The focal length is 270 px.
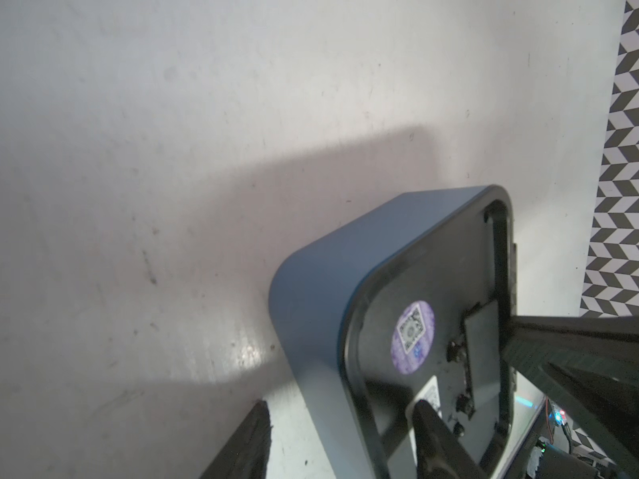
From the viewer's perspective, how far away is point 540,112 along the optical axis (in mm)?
238

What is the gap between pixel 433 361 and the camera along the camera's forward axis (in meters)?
0.112

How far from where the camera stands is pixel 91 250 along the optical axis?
63 mm

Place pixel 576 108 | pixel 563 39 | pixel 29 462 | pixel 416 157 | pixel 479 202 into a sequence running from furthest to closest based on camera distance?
pixel 576 108 → pixel 563 39 → pixel 416 157 → pixel 479 202 → pixel 29 462

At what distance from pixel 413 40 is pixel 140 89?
11.4 cm

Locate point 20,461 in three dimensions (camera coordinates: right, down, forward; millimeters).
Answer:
(-68, 47, 59)

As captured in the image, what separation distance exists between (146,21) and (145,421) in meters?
0.098

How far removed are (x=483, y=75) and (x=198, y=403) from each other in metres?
0.216

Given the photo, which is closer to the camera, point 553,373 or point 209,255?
point 209,255

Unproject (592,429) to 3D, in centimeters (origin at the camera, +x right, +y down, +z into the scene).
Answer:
(11.0, 7.2, 10.8)

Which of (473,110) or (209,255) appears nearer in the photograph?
(209,255)

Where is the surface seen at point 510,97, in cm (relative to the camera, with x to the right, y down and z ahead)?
(13.6, -9.5, 19.6)

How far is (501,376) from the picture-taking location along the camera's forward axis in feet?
0.446

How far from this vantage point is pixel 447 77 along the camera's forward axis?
0.469 feet

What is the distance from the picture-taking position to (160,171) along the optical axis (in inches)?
2.75

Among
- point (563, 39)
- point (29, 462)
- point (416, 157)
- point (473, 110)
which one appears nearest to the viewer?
point (29, 462)

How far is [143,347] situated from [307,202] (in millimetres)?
64

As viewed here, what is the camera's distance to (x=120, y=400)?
69mm

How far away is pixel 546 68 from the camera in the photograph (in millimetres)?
234

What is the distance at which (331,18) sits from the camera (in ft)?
0.312

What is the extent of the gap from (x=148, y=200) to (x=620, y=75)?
0.648 meters

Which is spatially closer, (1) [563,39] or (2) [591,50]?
(1) [563,39]
